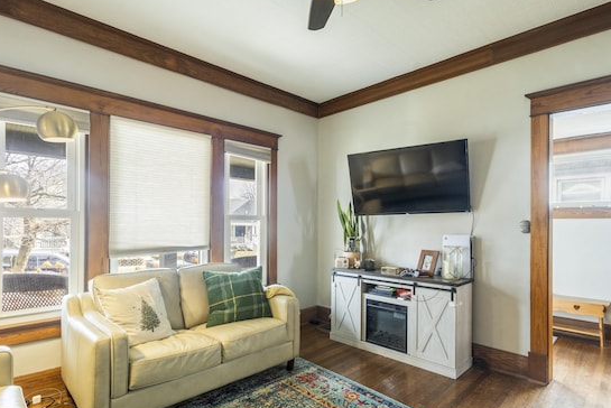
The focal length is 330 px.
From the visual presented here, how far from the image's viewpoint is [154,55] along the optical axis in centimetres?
316

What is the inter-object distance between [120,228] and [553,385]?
12.7ft

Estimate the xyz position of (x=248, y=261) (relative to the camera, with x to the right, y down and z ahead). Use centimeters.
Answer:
(-68, 69, 397)

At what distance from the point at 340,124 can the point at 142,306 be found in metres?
3.18

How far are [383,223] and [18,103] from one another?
139 inches

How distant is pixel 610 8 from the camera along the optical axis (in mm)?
2519

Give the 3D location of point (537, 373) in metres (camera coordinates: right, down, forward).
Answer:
(1.93, 1.41, 2.74)

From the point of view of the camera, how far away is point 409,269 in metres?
3.53

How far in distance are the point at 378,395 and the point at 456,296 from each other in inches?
41.9

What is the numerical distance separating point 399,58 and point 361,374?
119 inches

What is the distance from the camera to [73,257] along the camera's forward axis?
2723mm

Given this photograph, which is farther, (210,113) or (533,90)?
(210,113)

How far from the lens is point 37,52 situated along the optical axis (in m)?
2.59

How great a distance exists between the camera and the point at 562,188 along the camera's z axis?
448cm

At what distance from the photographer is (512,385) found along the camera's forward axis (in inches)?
106

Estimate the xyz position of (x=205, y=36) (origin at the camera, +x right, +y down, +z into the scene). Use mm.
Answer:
(-883, -1482, 2994)

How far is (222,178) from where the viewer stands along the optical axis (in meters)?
3.65

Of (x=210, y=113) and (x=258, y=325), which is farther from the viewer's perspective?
(x=210, y=113)

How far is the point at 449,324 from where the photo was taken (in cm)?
289

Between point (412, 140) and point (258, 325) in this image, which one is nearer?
point (258, 325)

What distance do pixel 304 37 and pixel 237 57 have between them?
782 mm
